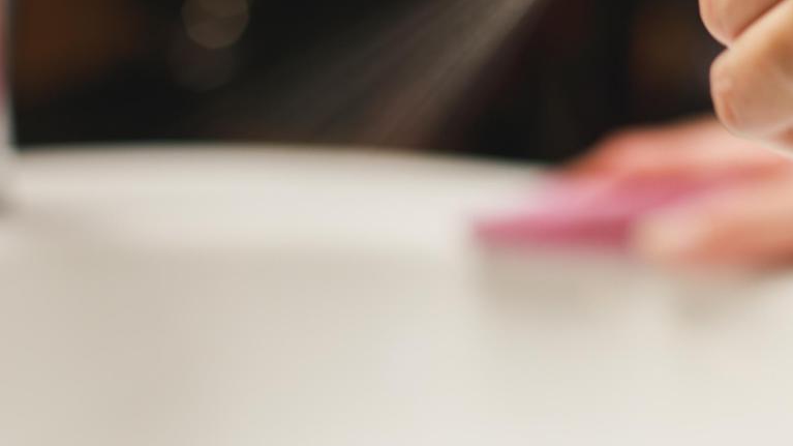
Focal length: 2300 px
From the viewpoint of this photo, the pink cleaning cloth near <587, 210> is 72.0 cm away.
